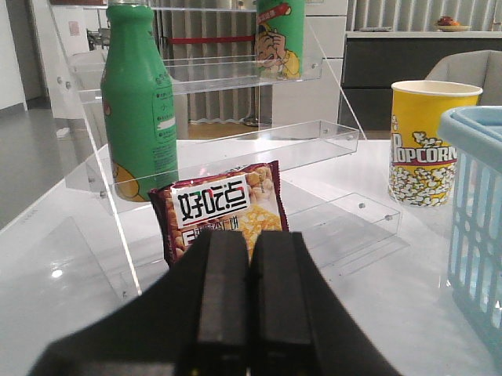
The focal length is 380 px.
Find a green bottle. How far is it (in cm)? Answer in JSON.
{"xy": [139, 102], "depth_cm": 34.5}
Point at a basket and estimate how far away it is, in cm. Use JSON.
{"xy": [474, 204], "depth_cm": 33.5}
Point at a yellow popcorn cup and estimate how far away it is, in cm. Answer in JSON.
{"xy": [427, 141], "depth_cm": 54.6}
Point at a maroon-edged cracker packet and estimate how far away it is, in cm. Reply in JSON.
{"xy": [224, 212], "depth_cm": 36.9}
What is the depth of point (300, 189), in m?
0.66
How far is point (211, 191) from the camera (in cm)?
36.3
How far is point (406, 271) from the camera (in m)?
0.44
